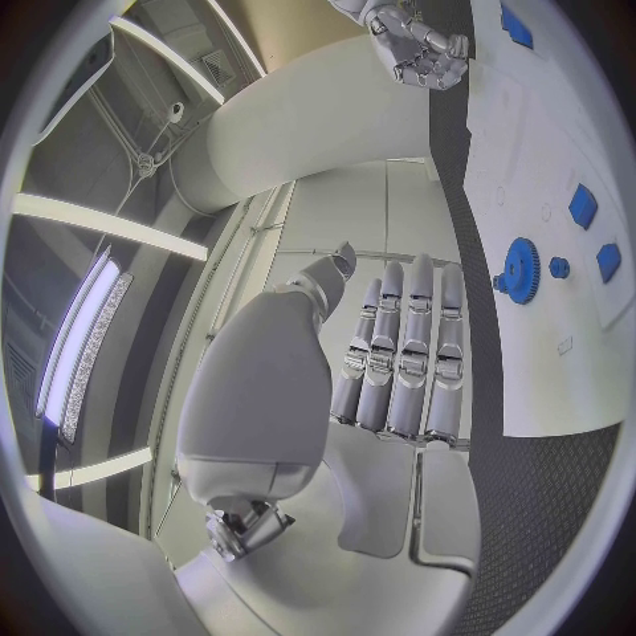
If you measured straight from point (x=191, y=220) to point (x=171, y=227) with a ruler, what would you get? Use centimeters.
23 cm

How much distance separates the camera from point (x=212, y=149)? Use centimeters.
99 cm

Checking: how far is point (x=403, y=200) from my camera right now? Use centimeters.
118 cm

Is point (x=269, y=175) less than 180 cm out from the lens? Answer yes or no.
yes

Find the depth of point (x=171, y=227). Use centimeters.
120 cm

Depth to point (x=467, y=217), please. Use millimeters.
286 mm

